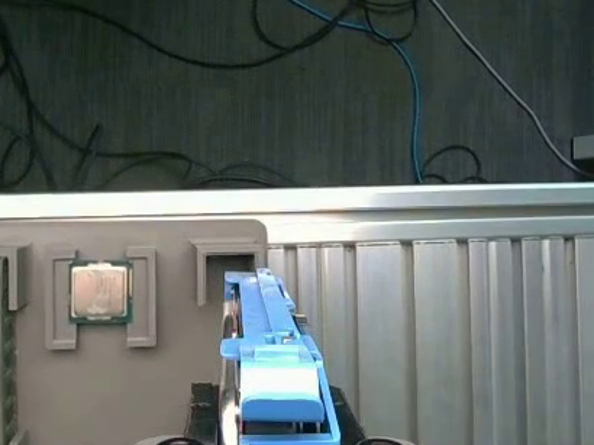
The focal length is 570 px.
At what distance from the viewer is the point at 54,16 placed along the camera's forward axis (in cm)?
110.6

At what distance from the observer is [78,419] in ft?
1.124

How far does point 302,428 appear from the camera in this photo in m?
0.126

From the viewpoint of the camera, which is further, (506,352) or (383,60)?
(383,60)

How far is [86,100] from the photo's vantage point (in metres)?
1.124

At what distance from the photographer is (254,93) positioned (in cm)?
120.0

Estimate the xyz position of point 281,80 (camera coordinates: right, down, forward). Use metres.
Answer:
(-0.034, -0.303, 1.212)

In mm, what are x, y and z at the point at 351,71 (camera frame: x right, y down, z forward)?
(116, -327, 1245)

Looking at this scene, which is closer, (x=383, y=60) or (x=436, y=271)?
(x=436, y=271)

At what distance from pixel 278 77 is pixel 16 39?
546 mm

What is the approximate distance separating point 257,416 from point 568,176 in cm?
138.6

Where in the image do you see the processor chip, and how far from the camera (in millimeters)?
(100, 292), 335 millimeters

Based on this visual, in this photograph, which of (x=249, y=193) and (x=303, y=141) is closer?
(x=249, y=193)

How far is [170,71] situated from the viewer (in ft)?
3.805

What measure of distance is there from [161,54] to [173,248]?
0.906 metres

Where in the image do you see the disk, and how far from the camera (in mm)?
(284, 416), 124 mm

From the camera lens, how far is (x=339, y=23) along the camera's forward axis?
1.237m

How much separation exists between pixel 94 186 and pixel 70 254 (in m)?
0.849

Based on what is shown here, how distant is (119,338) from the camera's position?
345mm
